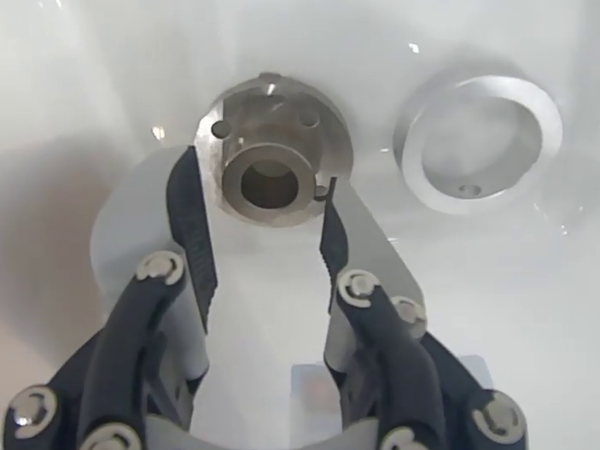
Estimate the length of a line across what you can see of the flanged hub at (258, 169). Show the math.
True span ~ 5.1 cm
Edges: (227, 213), (316, 89)
Span in the image = sqrt((316 - 227)**2 + (213 - 89)**2) = 153 px
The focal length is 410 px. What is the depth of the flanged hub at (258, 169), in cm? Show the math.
Distance = focal length * true span / span in the image = 410 * 5.1 / 153 = 13.7 cm
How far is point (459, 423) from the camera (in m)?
0.071
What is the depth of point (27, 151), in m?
0.158
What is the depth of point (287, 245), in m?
0.170
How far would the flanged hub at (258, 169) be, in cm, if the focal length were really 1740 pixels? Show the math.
Distance = focal length * true span / span in the image = 1740 * 5.1 / 153 = 58.0 cm
